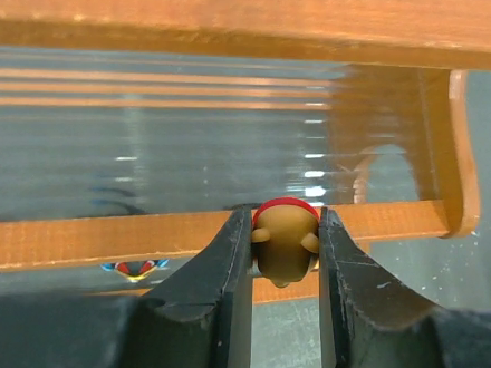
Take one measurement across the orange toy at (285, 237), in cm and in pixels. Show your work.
True span: about 2.7 cm
Edges: (285, 197), (285, 286)
Span in the image = 286 - 197 = 89 px
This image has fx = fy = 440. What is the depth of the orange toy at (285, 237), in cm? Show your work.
Distance from the camera = focal length * true span / span in the image = 440 * 2.7 / 89 = 13.3 cm
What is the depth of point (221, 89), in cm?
37.6
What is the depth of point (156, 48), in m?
0.089
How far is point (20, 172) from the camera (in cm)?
32.9
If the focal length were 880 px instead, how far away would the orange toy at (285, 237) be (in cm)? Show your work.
Distance from the camera = focal length * true span / span in the image = 880 * 2.7 / 89 = 26.7 cm
